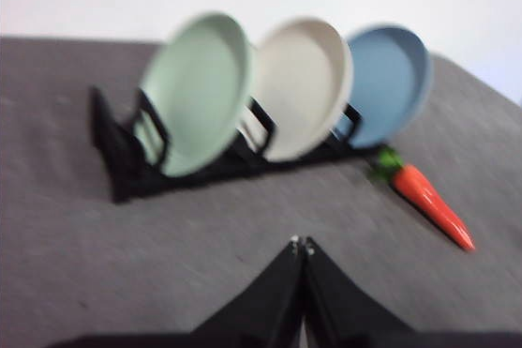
Which image half, right or left, should the arm drop a lid in so it shares a side with the part of the rack at (136, 178)? left
Would turning the camera left swing it away from or toward the rack at (136, 178)? toward
